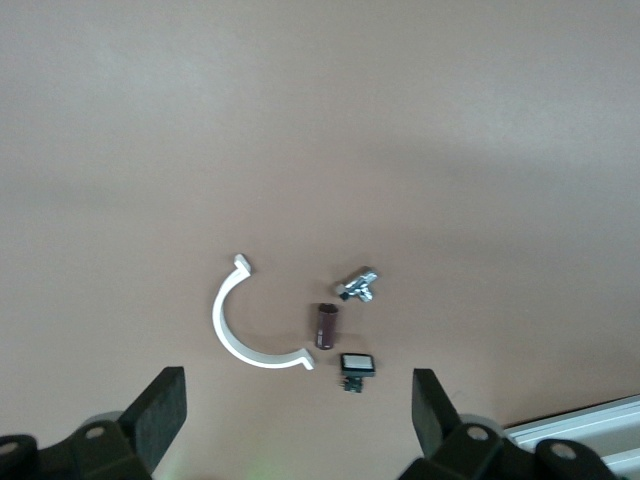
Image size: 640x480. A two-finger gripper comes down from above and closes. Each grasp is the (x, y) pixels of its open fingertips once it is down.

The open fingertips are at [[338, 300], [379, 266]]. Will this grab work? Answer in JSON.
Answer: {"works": true}

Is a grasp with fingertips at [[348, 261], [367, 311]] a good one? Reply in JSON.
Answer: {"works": true}

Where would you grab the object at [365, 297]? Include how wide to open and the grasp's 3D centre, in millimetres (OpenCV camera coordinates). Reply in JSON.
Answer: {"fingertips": [[351, 269], [368, 303]], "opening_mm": 59, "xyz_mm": [52, 60, 550]}

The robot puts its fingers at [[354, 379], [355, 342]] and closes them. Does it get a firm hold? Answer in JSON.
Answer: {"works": true}

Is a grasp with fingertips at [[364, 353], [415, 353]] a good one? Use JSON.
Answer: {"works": false, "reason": "finger_hits_object"}

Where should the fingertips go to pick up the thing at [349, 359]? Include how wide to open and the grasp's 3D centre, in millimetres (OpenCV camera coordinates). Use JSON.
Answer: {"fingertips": [[330, 359], [381, 362]], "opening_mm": 78, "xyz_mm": [51, 177, 587]}

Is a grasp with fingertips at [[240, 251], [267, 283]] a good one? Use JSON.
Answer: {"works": false, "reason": "slips"}

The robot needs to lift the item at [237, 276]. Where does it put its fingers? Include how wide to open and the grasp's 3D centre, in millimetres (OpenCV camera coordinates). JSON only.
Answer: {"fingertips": [[222, 354], [255, 336]], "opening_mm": 58, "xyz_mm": [-125, 150, 573]}

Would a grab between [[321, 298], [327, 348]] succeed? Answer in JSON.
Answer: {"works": true}

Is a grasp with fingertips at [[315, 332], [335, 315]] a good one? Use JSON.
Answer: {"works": false, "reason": "too_narrow"}

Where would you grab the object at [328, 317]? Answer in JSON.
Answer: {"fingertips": [[309, 323], [341, 324]]}

